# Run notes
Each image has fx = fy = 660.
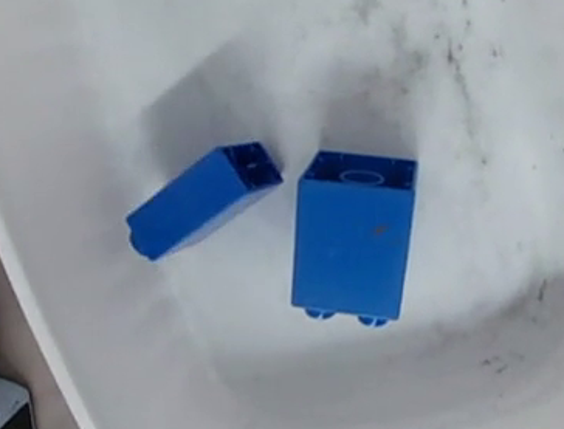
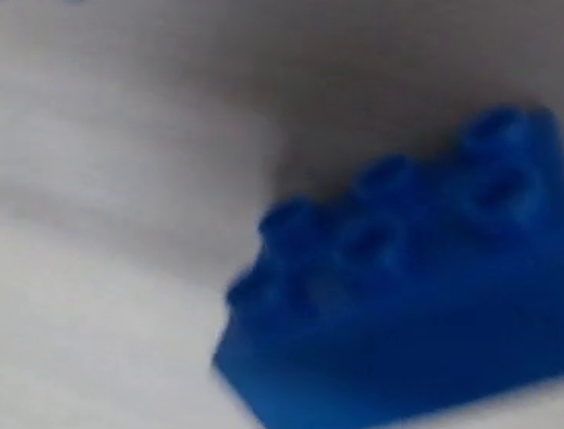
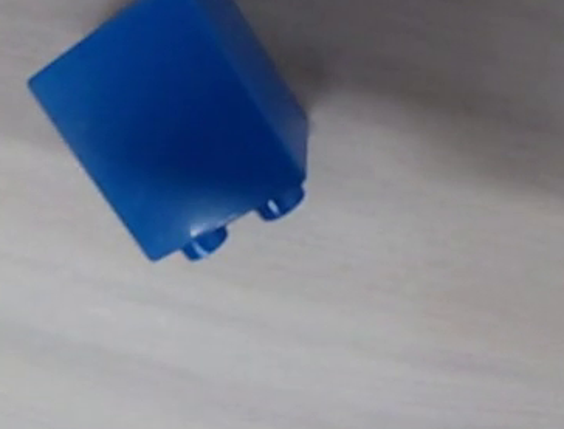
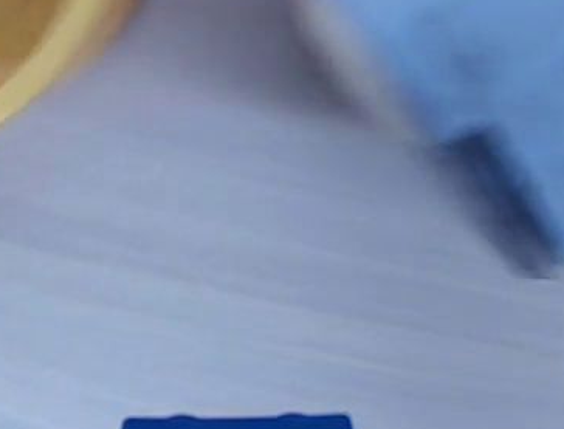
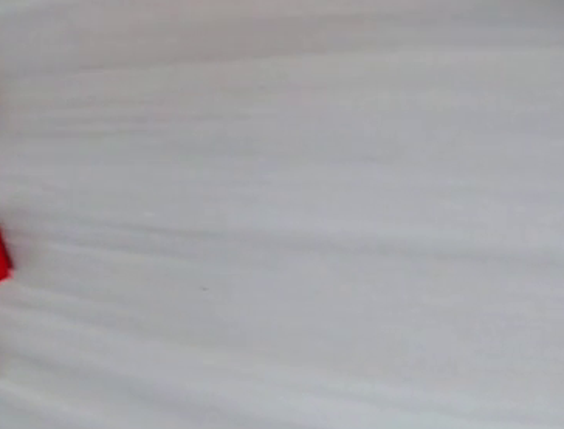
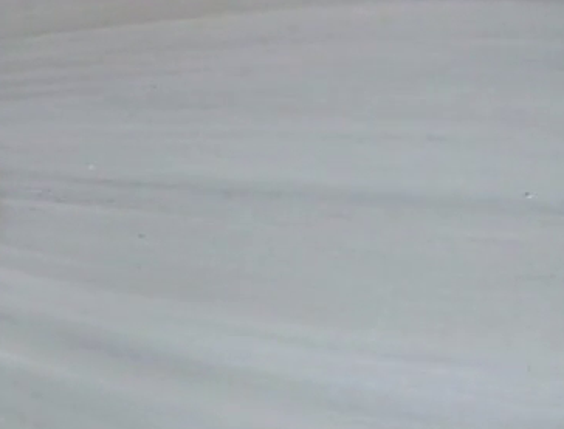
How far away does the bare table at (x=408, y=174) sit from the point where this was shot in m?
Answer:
0.225
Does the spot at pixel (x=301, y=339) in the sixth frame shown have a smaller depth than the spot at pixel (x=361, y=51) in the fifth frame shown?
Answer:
no
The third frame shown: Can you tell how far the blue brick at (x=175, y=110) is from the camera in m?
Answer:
0.099
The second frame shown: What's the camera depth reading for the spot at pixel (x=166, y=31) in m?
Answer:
0.089
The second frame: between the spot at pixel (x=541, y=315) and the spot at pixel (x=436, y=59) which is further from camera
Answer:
spot at pixel (x=436, y=59)
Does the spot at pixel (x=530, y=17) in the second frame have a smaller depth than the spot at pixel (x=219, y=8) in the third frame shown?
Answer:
yes
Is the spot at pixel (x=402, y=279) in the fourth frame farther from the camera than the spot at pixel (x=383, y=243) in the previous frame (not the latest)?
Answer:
no
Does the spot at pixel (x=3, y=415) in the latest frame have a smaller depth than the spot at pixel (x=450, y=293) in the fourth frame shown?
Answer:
no
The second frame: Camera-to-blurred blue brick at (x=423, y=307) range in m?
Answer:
0.065
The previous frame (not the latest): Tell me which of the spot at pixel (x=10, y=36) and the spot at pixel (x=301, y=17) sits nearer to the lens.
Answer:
spot at pixel (x=301, y=17)
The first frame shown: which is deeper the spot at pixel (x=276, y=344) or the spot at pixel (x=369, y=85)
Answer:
spot at pixel (x=276, y=344)
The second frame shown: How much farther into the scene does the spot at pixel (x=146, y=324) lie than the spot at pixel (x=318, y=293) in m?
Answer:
0.048
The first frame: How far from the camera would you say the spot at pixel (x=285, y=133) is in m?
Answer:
0.201
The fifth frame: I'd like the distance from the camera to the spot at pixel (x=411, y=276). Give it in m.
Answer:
0.224
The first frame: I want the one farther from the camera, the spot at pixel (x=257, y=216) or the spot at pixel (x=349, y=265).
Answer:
spot at pixel (x=257, y=216)
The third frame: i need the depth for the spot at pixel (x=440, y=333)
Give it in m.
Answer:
0.151
